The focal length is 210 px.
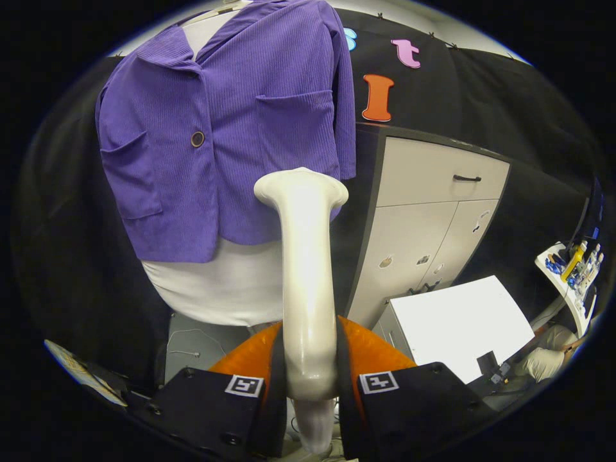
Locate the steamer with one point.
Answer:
[305,270]

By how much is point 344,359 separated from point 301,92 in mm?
329

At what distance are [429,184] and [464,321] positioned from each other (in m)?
0.55

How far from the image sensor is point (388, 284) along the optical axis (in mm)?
600

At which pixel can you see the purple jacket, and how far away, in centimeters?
(218, 147), 23.7 centimeters

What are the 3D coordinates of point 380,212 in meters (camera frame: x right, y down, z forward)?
(0.144, -0.044, 0.402)

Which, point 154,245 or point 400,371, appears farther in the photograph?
point 154,245

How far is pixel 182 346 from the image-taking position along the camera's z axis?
96.4 centimetres

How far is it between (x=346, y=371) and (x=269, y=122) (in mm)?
295

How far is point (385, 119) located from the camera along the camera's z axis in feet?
2.92

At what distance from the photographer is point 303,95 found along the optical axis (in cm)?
21.2

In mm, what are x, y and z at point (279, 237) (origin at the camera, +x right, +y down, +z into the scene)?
(-43, 10, 313)

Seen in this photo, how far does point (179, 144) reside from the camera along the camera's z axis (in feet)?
0.74

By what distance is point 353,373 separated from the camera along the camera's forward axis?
2.75 inches

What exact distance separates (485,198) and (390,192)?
0.40m

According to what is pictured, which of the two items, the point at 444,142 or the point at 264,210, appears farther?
the point at 444,142

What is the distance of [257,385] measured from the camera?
0.06m

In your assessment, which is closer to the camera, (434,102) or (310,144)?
(310,144)

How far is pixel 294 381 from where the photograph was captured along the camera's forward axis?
3.13 inches
